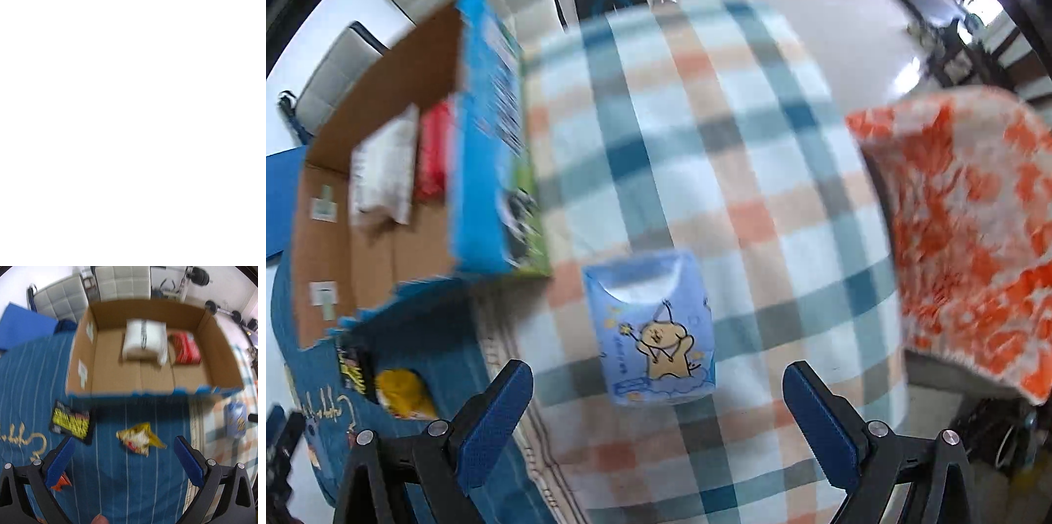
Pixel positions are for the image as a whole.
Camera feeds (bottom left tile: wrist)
Distance from the yellow snack bag located at (x=139, y=439) to the cardboard box located at (x=220, y=349)? [cm] Digits only. 28.8
How far into the scene is the spot at (x=61, y=490), counting from the camera? [cm] Digits only. 21.6
How far is the cardboard box located at (x=220, y=349) from me, looking through this camera? [cm] Digits only. 22.4
what depth is the yellow snack bag located at (x=139, y=439) at
[cm] Digits only. 22.0
What's farther from the viewpoint: the spot at (x=215, y=367) or the spot at (x=54, y=311)? spot at (x=54, y=311)
